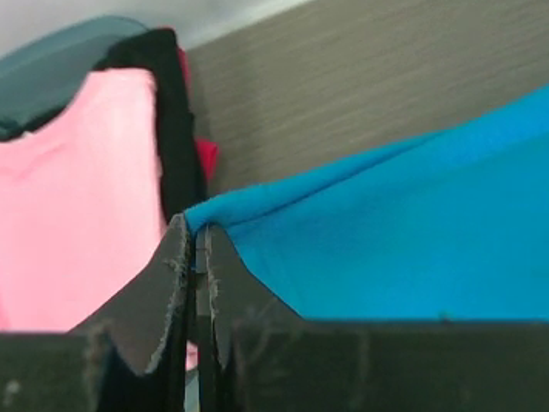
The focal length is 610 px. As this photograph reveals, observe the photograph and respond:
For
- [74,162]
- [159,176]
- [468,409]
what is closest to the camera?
[468,409]

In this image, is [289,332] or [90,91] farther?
[90,91]

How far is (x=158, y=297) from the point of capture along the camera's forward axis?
0.095 m

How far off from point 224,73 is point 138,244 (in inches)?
8.19

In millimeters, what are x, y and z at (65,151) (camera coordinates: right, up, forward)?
(-176, 45, 493)

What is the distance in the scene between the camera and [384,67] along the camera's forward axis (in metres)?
0.534

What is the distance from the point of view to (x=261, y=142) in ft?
1.804

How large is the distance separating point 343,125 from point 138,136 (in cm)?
18.2

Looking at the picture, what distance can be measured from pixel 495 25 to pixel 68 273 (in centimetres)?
40.9

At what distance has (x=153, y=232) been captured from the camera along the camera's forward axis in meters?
0.445

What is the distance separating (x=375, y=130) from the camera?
0.525 metres

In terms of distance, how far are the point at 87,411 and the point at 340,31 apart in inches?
21.70

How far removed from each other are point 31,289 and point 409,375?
51.0 centimetres

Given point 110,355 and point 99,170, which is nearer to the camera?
point 110,355

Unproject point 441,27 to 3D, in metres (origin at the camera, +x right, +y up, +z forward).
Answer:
(0.144, 0.155, 0.528)

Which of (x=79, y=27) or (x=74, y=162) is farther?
(x=79, y=27)

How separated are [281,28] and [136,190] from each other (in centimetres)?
22.5

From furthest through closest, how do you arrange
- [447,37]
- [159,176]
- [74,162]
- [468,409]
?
[447,37] → [74,162] → [159,176] → [468,409]

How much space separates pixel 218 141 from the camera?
0.563 m

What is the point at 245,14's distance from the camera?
0.581 metres

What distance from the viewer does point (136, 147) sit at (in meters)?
0.455

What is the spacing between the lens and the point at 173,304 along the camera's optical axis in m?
0.092

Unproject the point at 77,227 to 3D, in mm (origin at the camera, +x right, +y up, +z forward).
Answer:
(-160, -18, 481)
